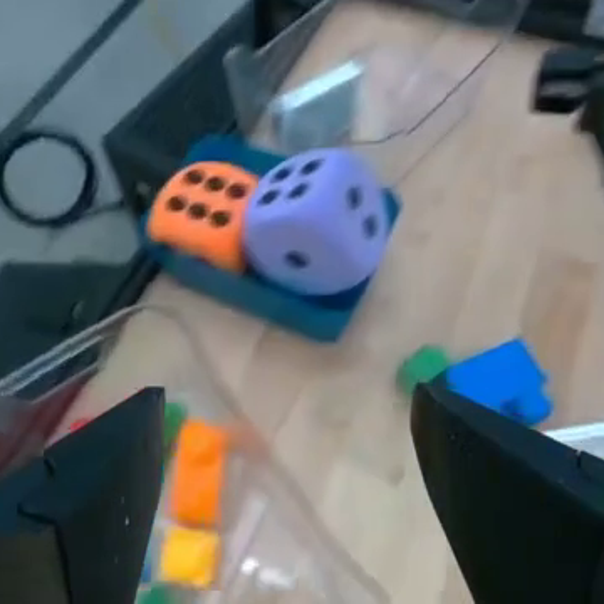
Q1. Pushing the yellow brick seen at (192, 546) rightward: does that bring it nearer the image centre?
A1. Yes

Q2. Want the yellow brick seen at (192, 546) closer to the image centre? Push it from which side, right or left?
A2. Left

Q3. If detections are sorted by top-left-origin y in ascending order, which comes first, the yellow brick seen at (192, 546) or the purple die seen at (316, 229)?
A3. The purple die

